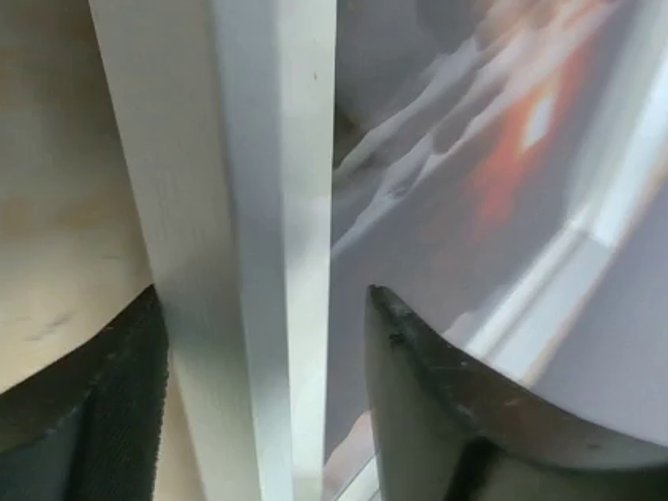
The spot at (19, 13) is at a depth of 4.4 in.
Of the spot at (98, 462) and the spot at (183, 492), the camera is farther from the spot at (183, 492).
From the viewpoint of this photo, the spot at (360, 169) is 8.9 in away.
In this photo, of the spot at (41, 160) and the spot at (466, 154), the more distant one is the spot at (466, 154).
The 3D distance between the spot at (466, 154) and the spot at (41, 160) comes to 7.6 in.
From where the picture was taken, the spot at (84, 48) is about 5.0 in away.
